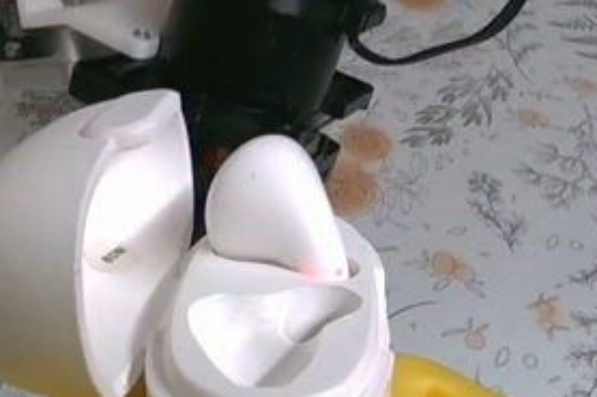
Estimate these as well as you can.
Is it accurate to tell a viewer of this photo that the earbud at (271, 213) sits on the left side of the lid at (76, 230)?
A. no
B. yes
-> A
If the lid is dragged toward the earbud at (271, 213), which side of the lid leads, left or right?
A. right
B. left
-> A
